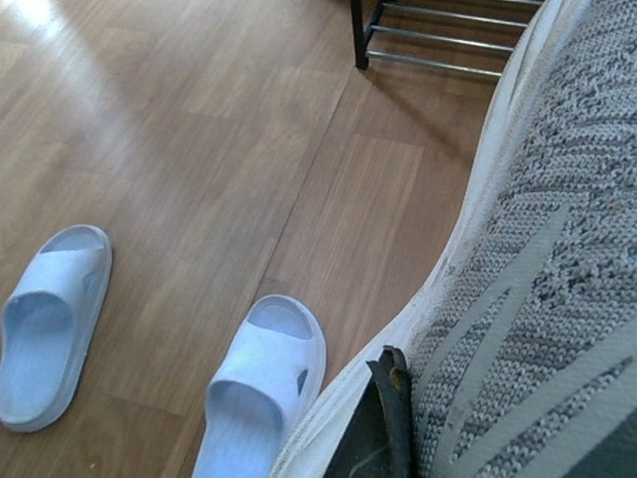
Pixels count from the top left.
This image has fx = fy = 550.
farthest of the surface at <206, 100> and the surface at <552, 165> = The surface at <206, 100>
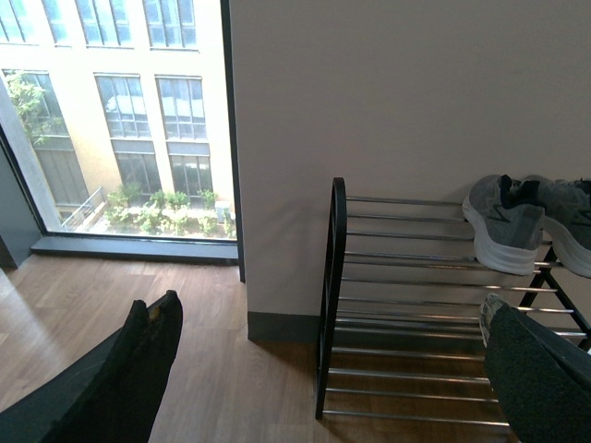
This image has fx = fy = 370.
farthest of the surface at <128, 269> and the surface at <133, 96> = The surface at <128, 269>
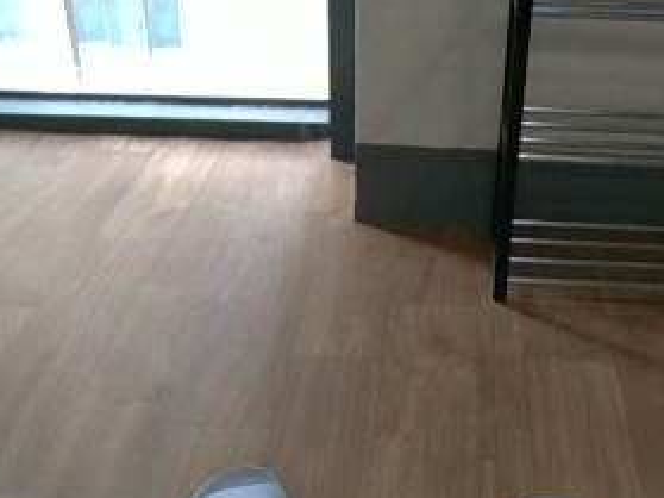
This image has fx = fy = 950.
farthest of the surface at <401, 8> and the surface at <96, 470> = The surface at <401, 8>
